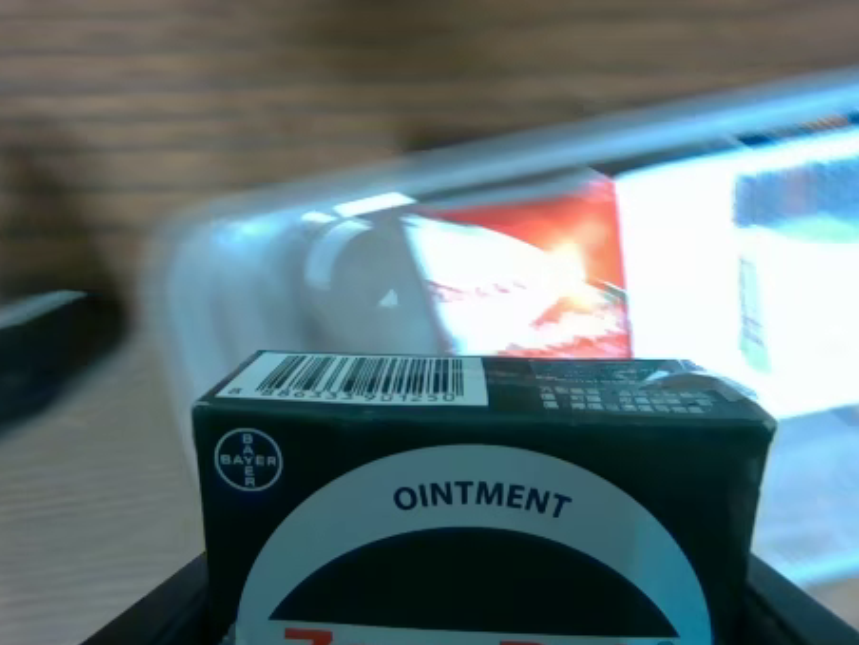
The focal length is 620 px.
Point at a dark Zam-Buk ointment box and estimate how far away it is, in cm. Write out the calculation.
Position in the image: (479, 514)
Opposite edges: (204, 518), (753, 518)
Size in pixels = 753 - 204 = 549 px
Physical size ~ 5.8 cm
Depth = focal length * physical size / size in pixels = 620 * 5.8 / 549 = 6.6 cm
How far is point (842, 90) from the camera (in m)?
0.232
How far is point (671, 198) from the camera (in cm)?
20.9
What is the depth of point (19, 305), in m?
0.229
